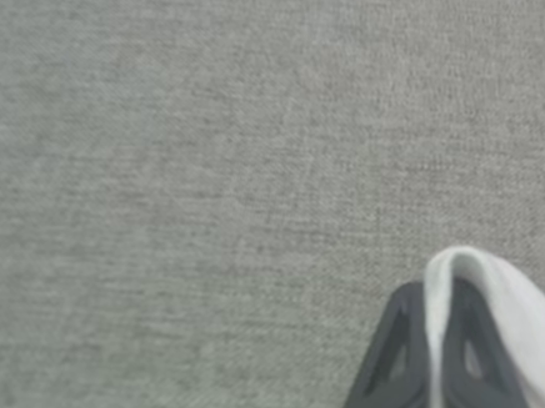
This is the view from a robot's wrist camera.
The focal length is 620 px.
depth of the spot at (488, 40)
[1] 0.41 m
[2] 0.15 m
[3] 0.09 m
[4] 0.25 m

2

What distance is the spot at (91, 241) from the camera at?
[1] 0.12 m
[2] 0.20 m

1

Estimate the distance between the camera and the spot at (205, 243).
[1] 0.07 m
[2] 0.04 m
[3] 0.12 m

3

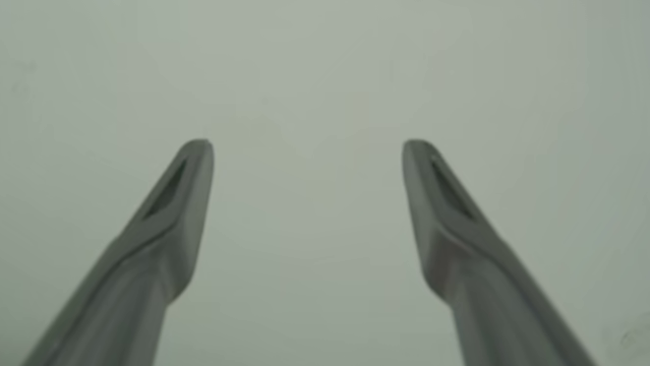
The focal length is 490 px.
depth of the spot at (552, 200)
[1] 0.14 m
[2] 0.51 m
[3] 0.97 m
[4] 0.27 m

2

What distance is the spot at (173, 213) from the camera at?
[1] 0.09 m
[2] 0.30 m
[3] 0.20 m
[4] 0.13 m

1

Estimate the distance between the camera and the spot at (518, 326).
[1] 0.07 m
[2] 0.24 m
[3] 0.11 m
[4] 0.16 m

1

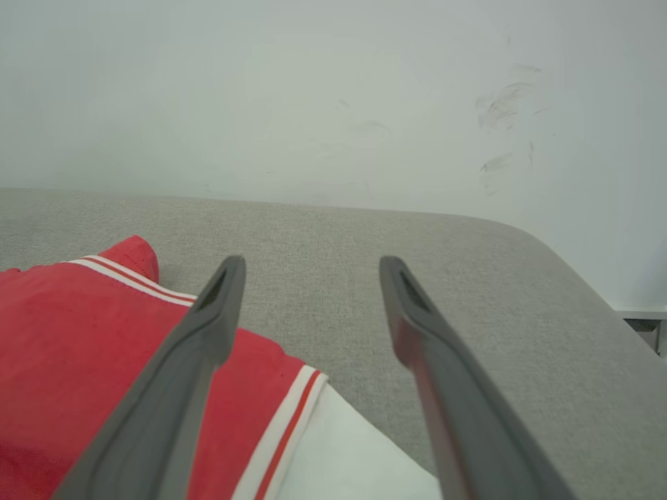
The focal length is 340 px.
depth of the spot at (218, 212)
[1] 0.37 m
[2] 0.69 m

1

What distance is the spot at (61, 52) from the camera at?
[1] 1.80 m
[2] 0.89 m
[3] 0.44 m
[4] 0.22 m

3

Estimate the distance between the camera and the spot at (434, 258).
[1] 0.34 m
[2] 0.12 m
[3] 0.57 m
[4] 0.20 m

1

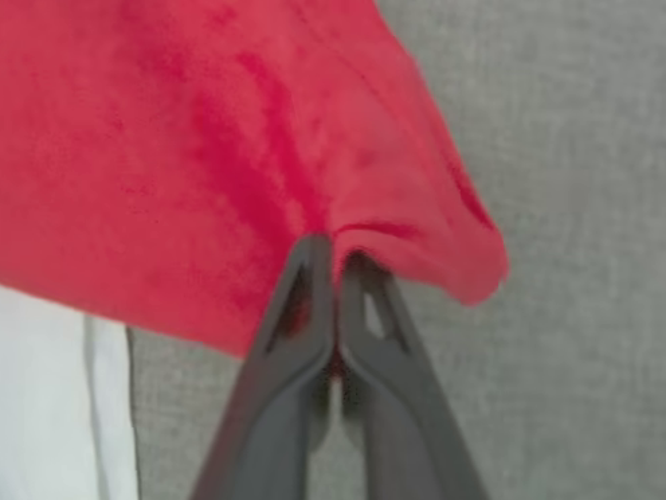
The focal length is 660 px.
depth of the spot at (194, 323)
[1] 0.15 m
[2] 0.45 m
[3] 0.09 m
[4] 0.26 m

1

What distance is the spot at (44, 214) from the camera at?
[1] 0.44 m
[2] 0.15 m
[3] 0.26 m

2

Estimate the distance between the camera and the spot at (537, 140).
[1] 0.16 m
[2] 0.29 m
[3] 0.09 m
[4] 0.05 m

1

